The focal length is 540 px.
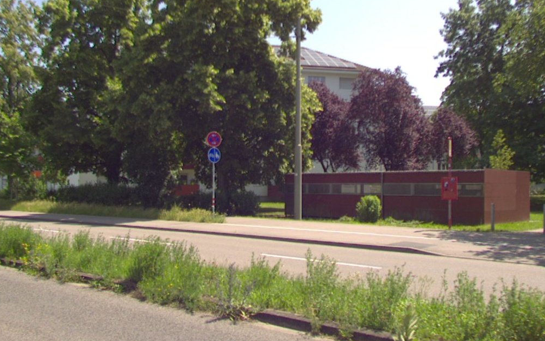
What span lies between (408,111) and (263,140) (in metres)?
10.6

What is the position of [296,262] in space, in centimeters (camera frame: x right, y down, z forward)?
(50, 184, 1110)

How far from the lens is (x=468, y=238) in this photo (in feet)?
52.8

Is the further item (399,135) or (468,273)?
(399,135)

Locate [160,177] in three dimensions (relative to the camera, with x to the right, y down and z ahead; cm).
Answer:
(-633, 37, 3059)

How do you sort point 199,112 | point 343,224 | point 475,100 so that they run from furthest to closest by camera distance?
point 475,100
point 199,112
point 343,224

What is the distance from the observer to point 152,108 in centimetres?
2565

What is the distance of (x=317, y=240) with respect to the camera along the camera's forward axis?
51.5 ft

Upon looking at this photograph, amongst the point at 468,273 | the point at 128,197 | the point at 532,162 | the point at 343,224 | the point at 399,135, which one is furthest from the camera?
the point at 532,162

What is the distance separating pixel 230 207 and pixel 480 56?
1297 inches

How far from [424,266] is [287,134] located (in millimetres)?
21444

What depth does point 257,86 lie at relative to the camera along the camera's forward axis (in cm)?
2848

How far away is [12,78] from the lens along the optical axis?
4367 centimetres

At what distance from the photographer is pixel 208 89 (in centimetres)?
2440

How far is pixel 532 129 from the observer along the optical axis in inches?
1846

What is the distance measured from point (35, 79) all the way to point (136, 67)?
67.1 ft

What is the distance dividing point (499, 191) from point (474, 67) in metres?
33.9

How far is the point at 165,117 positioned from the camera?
1005 inches

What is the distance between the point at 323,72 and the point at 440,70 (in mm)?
12449

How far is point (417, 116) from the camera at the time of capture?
3702 cm

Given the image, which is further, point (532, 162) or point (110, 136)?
point (532, 162)

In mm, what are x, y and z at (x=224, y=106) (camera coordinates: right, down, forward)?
(-2671, -3427, 29735)

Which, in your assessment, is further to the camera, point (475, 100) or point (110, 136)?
point (475, 100)
